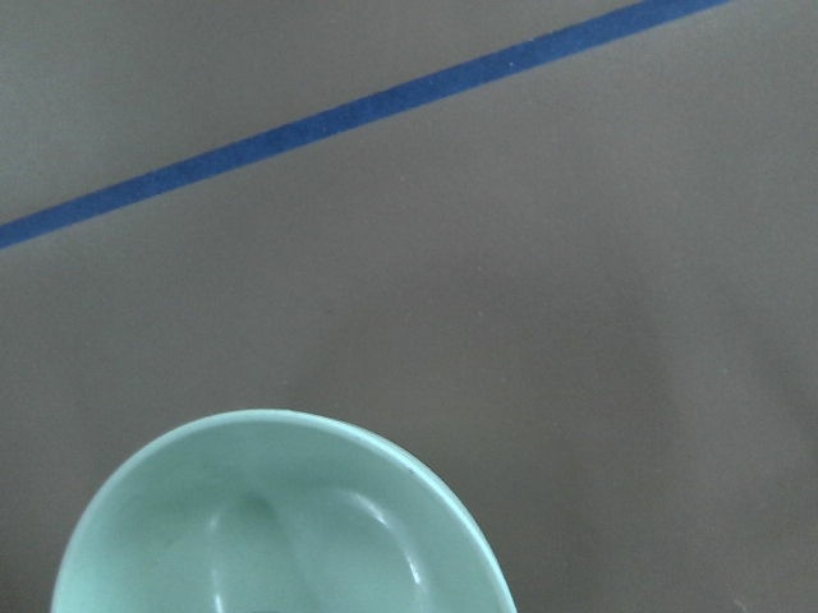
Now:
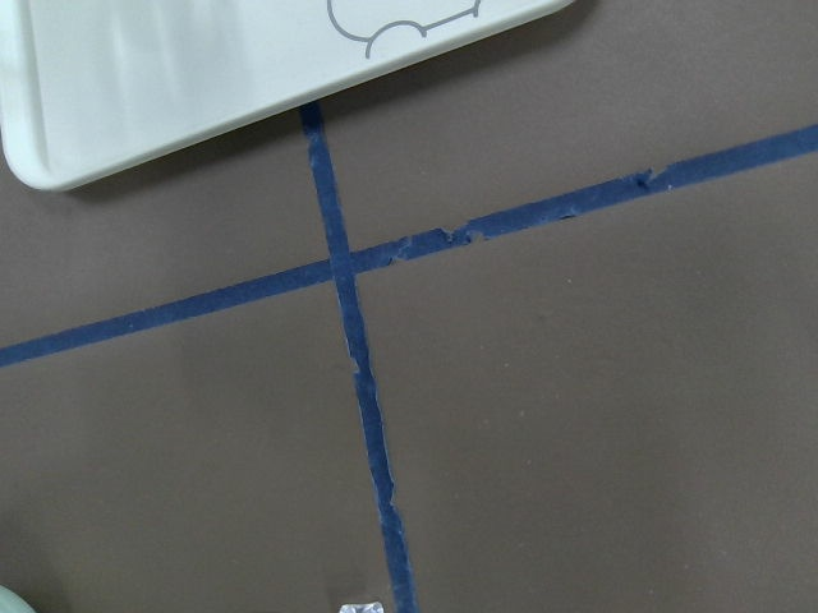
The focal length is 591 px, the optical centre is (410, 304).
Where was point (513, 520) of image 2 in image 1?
out of view
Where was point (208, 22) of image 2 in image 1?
out of view
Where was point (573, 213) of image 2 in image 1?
out of view
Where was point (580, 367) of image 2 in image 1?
out of view
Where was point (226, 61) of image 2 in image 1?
out of view
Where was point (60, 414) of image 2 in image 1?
[403, 199]
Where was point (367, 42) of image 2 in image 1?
out of view
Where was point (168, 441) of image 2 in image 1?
[595, 214]
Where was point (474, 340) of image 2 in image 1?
out of view
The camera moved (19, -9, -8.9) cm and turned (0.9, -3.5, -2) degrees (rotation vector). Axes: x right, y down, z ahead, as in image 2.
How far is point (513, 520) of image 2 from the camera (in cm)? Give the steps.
Same point in image 1: out of view, so can't triangulate
Depth by eye ≈ 23.6 cm
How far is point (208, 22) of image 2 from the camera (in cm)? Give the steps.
Same point in image 1: out of view, so can't triangulate
Depth by eye ≈ 29.0 cm
